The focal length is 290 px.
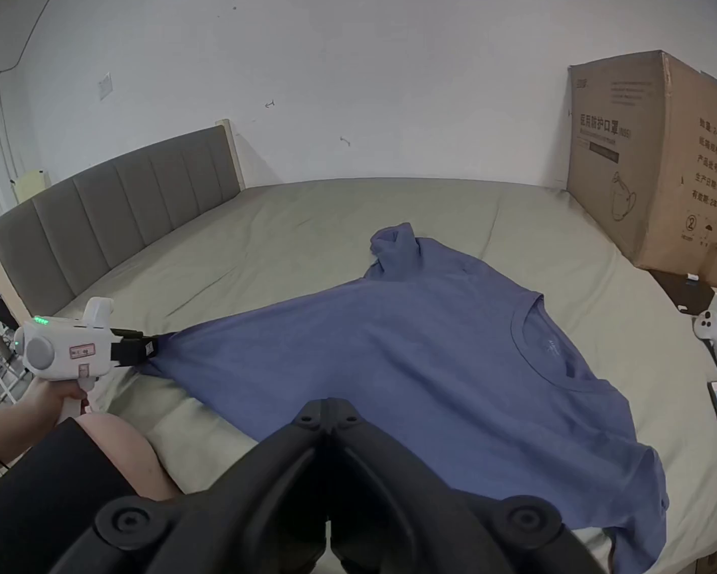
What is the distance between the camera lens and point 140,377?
13.65 inches

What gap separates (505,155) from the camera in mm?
967

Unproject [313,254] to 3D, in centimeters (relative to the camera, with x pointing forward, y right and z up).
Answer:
(62.2, -9.8, 7.2)

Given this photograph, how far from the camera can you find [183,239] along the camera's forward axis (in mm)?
836

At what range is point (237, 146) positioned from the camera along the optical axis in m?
1.264

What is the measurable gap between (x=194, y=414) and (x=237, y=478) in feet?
1.043

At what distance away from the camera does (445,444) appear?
25.2 centimetres

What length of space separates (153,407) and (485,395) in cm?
42.6

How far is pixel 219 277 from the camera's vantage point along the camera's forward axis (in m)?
0.582

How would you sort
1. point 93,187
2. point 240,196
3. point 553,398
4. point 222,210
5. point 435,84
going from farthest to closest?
point 240,196, point 222,210, point 435,84, point 93,187, point 553,398

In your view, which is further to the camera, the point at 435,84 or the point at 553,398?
the point at 435,84

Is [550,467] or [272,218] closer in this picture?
[550,467]

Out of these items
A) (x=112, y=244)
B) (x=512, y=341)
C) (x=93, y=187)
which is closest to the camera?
(x=512, y=341)

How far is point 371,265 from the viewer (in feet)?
1.828

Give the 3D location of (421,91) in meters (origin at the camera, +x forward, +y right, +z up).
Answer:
(0.927, 0.263, 0.743)

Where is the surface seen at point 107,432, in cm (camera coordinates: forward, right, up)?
(20.2, -26.7, -16.1)

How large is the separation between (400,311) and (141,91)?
2017mm

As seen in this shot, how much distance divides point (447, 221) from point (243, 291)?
52.1cm

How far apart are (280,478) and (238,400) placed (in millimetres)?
294

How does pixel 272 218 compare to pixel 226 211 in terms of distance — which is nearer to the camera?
pixel 272 218

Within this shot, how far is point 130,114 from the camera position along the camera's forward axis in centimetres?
126.3

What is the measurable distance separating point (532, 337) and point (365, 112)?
3.467 feet

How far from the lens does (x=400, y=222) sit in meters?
0.725
